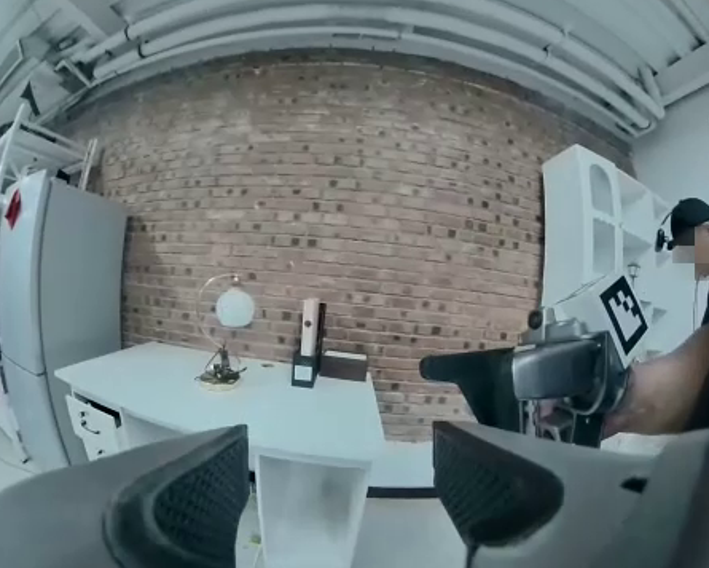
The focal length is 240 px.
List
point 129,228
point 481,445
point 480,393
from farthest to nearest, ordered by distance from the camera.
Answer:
point 129,228 → point 480,393 → point 481,445

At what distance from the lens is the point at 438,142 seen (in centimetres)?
111.6

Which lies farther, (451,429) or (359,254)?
(359,254)

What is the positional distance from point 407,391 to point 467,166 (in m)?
1.160

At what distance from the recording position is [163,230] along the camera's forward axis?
1.073m

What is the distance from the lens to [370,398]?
0.806 meters

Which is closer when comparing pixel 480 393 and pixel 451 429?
pixel 451 429

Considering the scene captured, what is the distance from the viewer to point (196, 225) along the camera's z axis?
107.9 cm

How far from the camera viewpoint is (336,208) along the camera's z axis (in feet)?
3.603

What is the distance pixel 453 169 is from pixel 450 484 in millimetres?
1308

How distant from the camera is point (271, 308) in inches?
42.71

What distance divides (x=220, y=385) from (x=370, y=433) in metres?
0.518

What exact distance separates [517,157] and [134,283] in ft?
7.316

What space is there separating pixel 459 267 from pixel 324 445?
0.960 meters

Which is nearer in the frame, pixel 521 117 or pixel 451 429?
pixel 451 429

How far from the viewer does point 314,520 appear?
0.544 meters

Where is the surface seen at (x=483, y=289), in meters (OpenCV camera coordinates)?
(0.631, 0.018, 1.112)

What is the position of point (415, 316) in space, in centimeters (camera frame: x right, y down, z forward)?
(28.4, 15.0, 110.2)

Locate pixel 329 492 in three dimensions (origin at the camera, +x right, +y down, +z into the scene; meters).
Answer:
(-0.066, 0.600, 0.543)

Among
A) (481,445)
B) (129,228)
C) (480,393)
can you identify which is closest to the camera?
(481,445)

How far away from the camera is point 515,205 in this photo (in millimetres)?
1122

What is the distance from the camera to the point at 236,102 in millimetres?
1091

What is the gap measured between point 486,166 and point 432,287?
701 millimetres
